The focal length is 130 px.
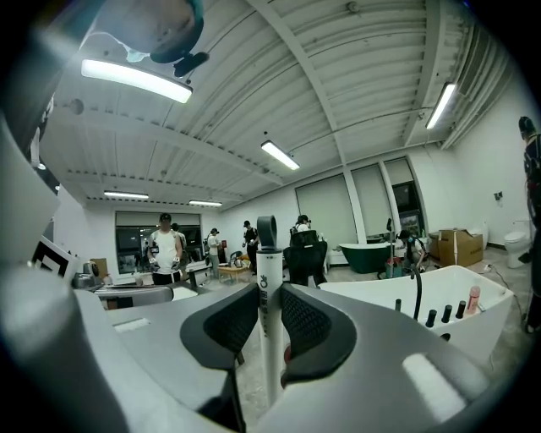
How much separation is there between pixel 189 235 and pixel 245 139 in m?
4.400

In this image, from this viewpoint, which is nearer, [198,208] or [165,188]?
[165,188]

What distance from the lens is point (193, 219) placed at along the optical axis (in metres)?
4.807

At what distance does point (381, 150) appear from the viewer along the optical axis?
2334mm

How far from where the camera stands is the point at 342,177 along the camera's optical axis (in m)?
3.203

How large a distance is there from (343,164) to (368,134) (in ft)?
3.289

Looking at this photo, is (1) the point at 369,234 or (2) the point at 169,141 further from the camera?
(1) the point at 369,234

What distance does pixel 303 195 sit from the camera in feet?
12.597

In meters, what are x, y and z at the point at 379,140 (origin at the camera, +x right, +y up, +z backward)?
(2.510, 1.827, -2.163)

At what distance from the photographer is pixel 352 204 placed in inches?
117.91

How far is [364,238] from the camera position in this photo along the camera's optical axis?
2.784 metres

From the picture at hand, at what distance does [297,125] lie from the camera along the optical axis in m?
1.826

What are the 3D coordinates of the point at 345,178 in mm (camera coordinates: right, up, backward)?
(2007, 1118, -3094)

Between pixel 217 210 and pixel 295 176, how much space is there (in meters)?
3.702

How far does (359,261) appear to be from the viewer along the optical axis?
2.273m

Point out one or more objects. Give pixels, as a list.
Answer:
- white bathtub [456, 298]

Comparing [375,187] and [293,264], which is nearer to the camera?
[293,264]

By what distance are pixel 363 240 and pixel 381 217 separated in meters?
0.759
